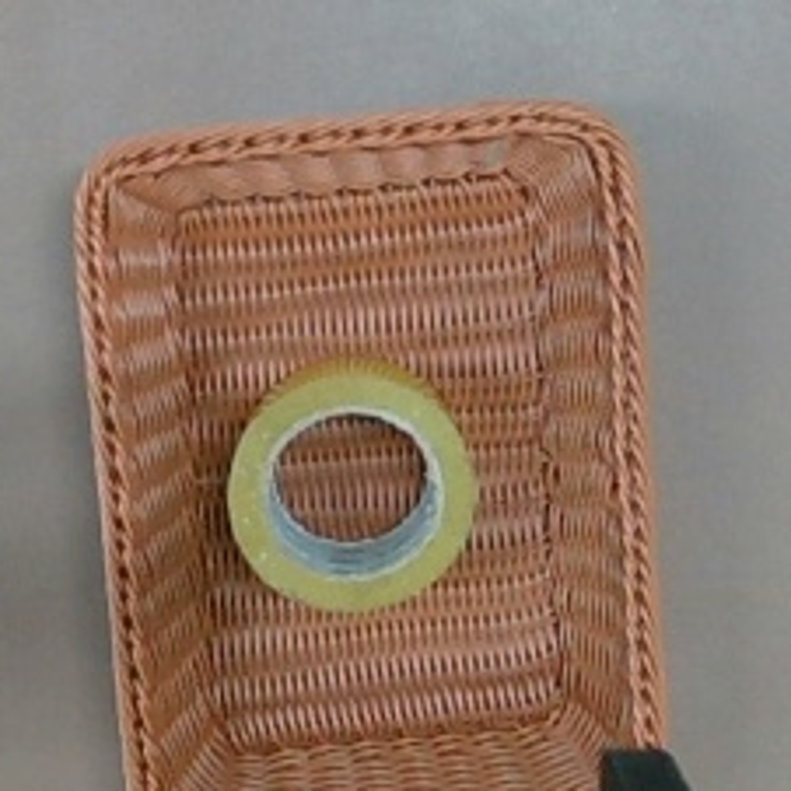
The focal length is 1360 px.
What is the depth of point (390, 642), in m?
0.667
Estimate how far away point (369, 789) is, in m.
0.644
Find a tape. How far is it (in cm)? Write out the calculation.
Pixel: (334, 575)
Edges: (351, 362), (351, 610)
Apparent size = 610 - 362 = 248 px
Real size: about 11.4 cm
Depth = focal length * real size / apparent size = 1360 * 11.4 / 248 = 62.5 cm
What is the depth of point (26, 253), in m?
0.660
